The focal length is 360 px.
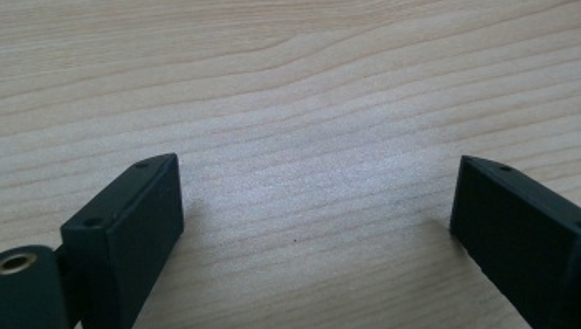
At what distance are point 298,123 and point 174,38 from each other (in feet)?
0.19

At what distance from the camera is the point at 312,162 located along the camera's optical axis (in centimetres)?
11.3

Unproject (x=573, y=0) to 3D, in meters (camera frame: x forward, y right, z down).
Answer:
(0.149, 0.118, -0.068)

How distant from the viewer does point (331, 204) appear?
107 mm

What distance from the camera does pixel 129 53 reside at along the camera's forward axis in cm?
12.9

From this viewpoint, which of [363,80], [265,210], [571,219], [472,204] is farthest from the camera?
[363,80]

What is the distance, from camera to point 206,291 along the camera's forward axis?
3.75 inches

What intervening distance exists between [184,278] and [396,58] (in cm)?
10.4

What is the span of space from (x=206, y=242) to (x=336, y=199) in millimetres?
40

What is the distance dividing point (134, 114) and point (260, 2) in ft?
0.22

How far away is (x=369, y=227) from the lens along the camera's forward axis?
10.4 cm

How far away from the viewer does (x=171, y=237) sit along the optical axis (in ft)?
0.28

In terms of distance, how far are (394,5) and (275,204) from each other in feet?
0.32

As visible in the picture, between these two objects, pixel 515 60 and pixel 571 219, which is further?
pixel 515 60

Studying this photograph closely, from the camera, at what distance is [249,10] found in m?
0.14

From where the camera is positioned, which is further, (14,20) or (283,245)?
(14,20)

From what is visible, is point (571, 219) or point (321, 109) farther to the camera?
point (321, 109)

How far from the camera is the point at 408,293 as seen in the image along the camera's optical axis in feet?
0.32

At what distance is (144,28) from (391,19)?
0.316ft

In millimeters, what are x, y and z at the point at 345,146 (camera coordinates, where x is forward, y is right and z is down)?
(115, 17, -6)

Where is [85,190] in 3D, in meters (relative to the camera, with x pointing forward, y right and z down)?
(0.106, -0.062, 0.008)

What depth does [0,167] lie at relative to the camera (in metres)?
0.11

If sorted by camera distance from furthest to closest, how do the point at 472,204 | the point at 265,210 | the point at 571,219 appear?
the point at 265,210 → the point at 472,204 → the point at 571,219
